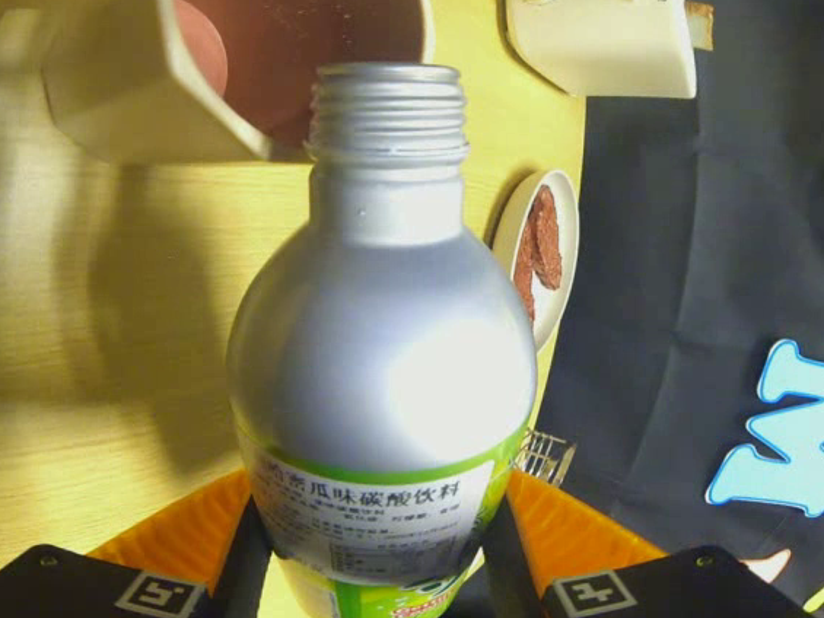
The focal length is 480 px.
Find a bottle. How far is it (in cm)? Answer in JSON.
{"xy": [382, 338], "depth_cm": 7.5}
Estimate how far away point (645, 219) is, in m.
0.619
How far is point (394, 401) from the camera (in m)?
0.074
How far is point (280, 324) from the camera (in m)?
0.080
